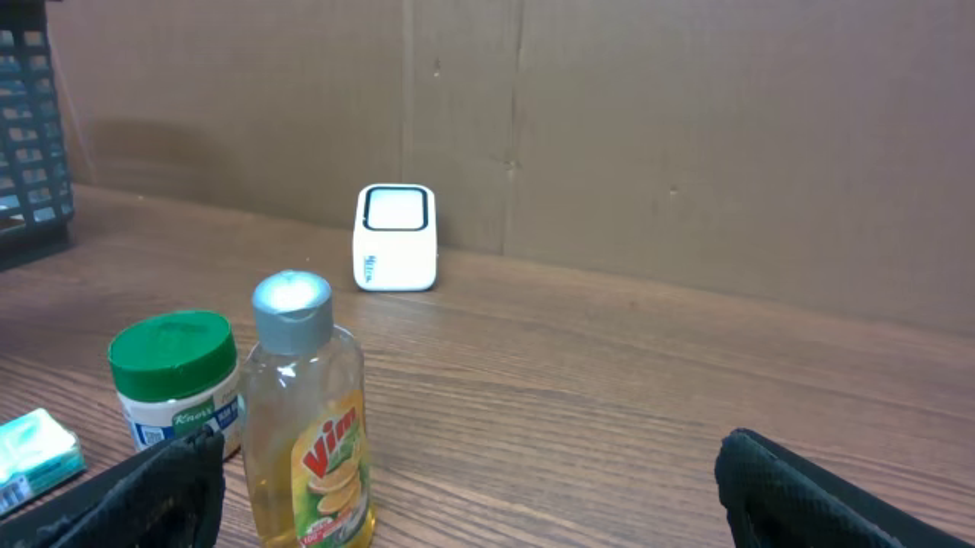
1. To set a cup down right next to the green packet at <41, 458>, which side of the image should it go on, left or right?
left
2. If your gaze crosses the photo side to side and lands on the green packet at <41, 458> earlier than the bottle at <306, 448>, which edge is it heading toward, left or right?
right
